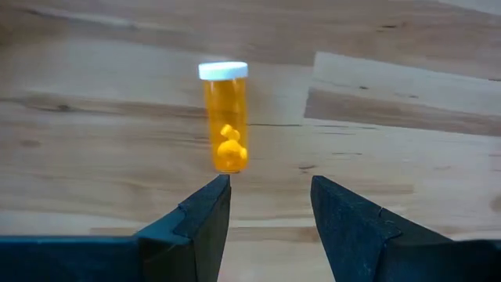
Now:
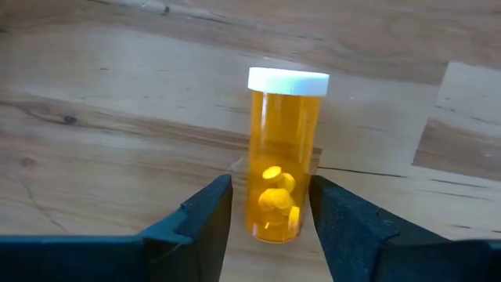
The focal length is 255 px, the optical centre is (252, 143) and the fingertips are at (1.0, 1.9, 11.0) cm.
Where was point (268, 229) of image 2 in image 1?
[228, 165]
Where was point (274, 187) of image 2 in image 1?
[226, 140]
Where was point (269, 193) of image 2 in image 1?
[224, 144]
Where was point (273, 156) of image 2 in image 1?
[223, 121]
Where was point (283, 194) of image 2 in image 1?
[234, 143]
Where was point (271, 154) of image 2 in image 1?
[222, 120]
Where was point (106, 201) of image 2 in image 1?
[101, 166]
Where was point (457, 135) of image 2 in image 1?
[328, 96]
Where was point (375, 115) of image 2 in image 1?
[276, 87]
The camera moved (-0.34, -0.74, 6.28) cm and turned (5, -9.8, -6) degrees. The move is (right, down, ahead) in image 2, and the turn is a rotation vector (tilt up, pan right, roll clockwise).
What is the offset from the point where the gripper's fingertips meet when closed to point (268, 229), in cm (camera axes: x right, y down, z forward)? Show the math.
Match in image 1: (228, 165)
Lens distortion: small
Corrected for the turn = (228, 165) rotated by (-5, 9.8, 6) degrees = (268, 187)
Parallax in y = 187 - 229 = -42 px
Pixels from centre = 187 - 143 = 44 px
Depth = (focal length * move down - pixels from centre * move ahead) / parallax = (255 * (-0.74) - 44 * 6.28) / (-42) = (-188.7 - 276.32) / (-42) = -465.02 / (-42) = 11.1 cm
Right of the camera = (x - centre x) * depth / focal length = (268 - 252) * 11.1 / 255 = 0.7 cm
Down from the camera = (y - centre y) * depth / focal length = (229 - 143) * 11.1 / 255 = 3.7 cm
From the fingertips = (right, down, depth) - fingertips = (0.7, 3.7, 11.1) - (1.0, 1.9, 11.0) = (-0.3, 1.8, 0.1) cm
Is that point where the fingertips would close? maybe
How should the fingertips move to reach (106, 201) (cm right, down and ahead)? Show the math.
Match in image 1: (101, 166)
Lens distortion: small
Corrected for the turn = (101, 166) rotated by (-5, 9.8, 6) degrees = (151, 173)
Parallax in x = 151 - 106 = 45 px
Pixels from centre = 151 - 252 = -101 px
Depth = (focal length * move right - pixels from centre * move ahead) / parallax = (255 * (-0.34) - (-101) * 6.28) / 45 = (-86.7 - (-634.28)) / 45 = 547.58 / 45 = 12.2 cm
Right of the camera = (x - centre x) * depth / focal length = (106 - 252) * 12.2 / 255 = -7.0 cm
Down from the camera = (y - centre y) * depth / focal length = (201 - 143) * 12.2 / 255 = 2.8 cm
From the fingertips = (right, down, depth) - fingertips = (-7.0, 2.8, 12.2) - (1.0, 1.9, 11.0) = (-8.0, 0.9, 1.2) cm
Is that point where the fingertips would close? no
